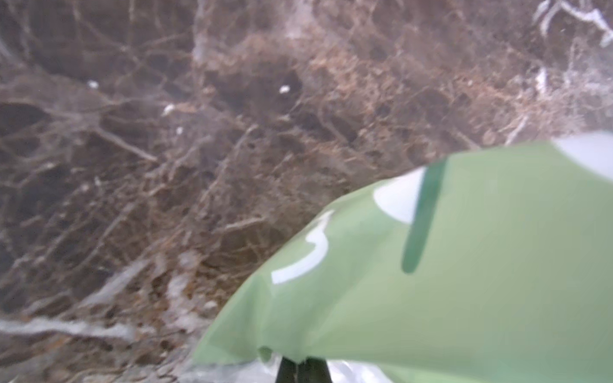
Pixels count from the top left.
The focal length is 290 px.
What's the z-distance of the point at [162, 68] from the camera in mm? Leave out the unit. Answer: 91
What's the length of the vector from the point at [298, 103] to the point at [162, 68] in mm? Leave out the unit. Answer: 46
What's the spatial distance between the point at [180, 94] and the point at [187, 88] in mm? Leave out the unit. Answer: 3
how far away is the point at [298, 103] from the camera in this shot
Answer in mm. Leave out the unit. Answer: 109
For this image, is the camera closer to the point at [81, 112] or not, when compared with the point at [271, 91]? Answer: yep
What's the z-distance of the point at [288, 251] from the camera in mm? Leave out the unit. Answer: 104
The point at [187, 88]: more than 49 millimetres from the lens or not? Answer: yep
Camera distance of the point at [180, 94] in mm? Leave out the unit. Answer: 93
